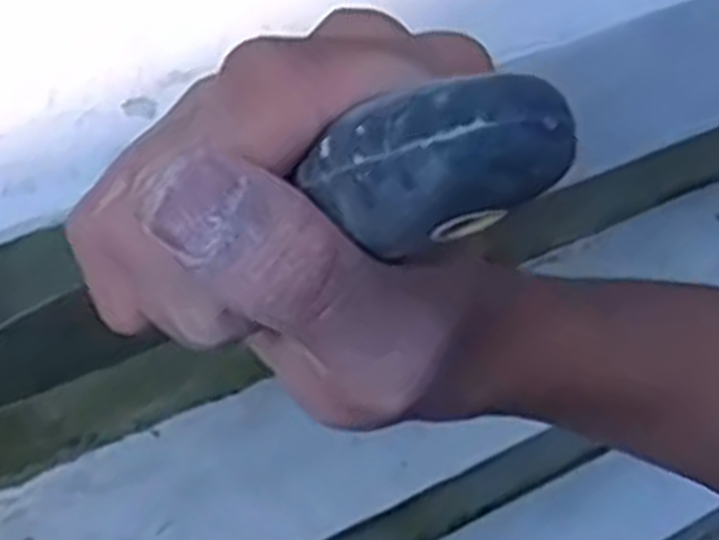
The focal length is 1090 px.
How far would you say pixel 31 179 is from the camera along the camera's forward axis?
29.2 cm

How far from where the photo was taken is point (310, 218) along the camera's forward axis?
7.02 inches

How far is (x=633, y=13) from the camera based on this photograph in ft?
1.070

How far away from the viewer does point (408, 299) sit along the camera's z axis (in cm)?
19.4

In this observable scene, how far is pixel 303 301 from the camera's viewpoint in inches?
7.00

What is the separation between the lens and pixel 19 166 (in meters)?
0.295

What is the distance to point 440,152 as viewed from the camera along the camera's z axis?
0.528 feet

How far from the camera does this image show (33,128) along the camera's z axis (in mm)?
302
